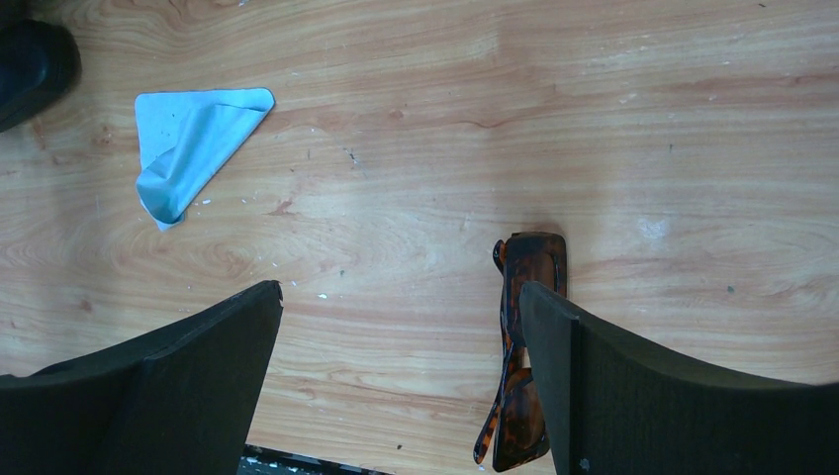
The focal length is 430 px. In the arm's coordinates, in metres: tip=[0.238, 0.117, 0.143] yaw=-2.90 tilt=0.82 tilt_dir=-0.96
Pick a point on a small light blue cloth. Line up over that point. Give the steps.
Small light blue cloth: pixel (196, 124)
Where the gripper would land: (478, 244)
Error right in the image: about -0.211 m
Error up in the image: about 0.081 m
Image right, in the arm's axes = (cos(yaw), sin(yaw)) = (cos(-2.90), sin(-2.90)) = (-0.971, -0.239)
Image up, in the arm's axes = (-sin(yaw), cos(yaw)) = (0.239, -0.971)
Move = error right * image right + error up * image up = -0.211 * (-0.971, -0.239) + 0.081 * (0.239, -0.971) = (0.224, -0.028) m
New position = tip + move = (0.238, 0.117) + (0.224, -0.028) = (0.462, 0.089) m
Length of the move = sqrt(0.224^2 + (-0.028)^2) = 0.226 m
Lined up before moving (within 0.02 m)? 0.226 >= 0.02, so no
